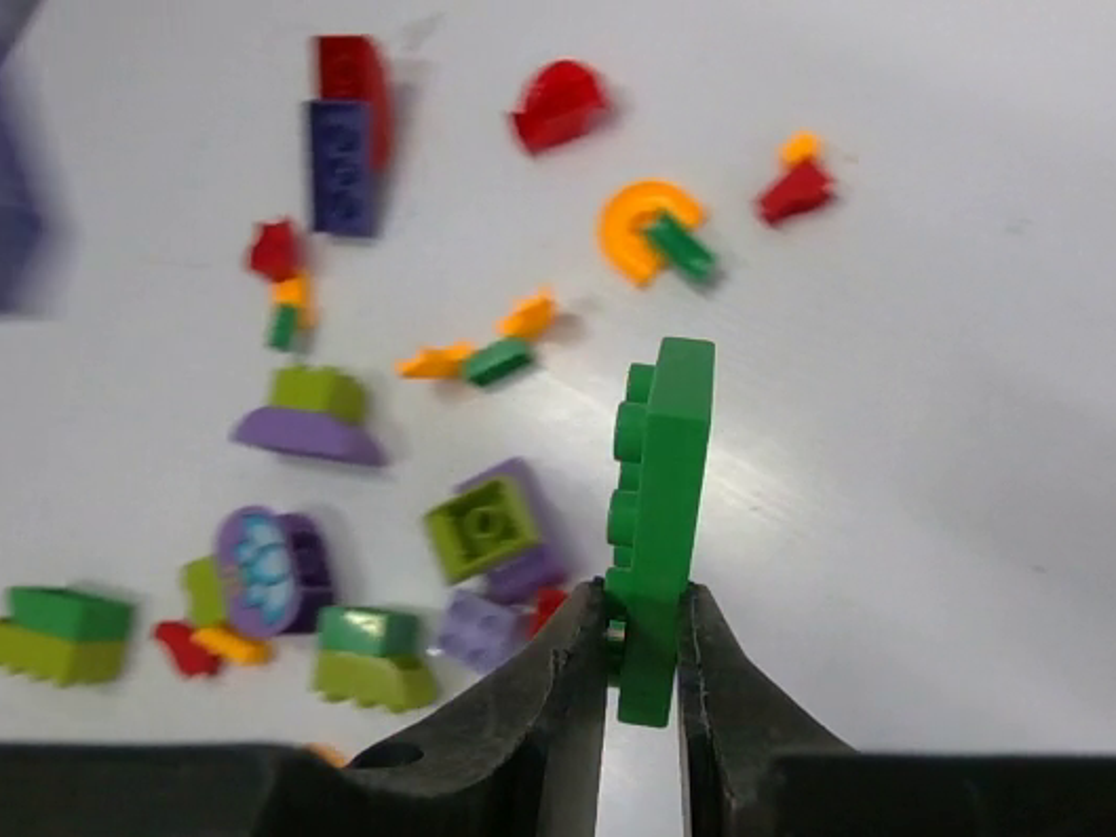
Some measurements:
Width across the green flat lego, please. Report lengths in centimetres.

1.4 cm

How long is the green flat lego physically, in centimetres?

6.8 cm

